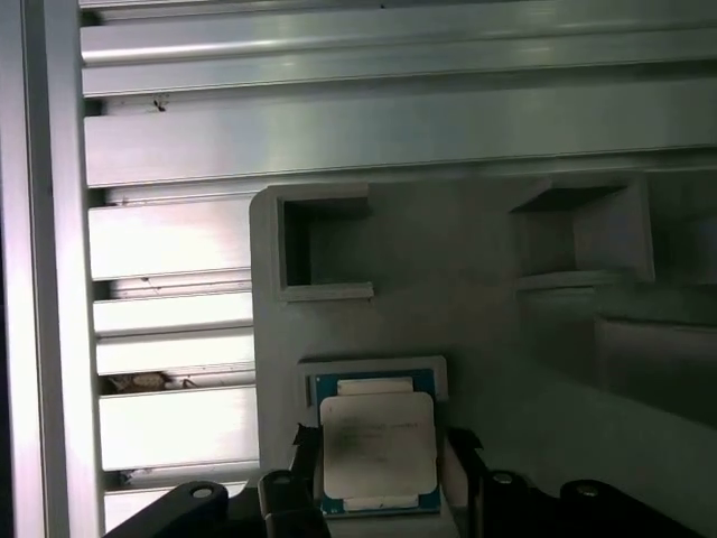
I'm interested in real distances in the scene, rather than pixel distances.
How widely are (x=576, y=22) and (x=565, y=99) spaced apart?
0.04 meters

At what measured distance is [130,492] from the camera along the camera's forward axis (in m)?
0.18

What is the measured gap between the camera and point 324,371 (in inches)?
6.67

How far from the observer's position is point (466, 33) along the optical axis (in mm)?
196

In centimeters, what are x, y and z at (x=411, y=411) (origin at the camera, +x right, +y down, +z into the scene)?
(2.1, 5.1, 16.7)

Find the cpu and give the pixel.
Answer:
(379, 442)

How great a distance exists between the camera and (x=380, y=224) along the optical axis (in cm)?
18.4

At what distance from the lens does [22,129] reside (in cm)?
18.9

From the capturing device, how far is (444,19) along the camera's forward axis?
0.20 meters

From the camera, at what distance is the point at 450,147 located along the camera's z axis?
0.19 metres

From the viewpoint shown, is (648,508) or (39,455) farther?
(39,455)

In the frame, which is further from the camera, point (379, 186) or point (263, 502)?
point (379, 186)

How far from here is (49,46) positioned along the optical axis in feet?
0.63

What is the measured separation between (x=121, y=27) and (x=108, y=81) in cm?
2.4

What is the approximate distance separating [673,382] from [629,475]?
0.06m

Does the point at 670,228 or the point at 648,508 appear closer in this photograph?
the point at 648,508

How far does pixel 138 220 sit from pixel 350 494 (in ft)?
0.46

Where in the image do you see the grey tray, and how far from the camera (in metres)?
[448, 280], 0.182 metres

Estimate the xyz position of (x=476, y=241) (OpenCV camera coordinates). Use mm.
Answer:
(49, -14, 183)
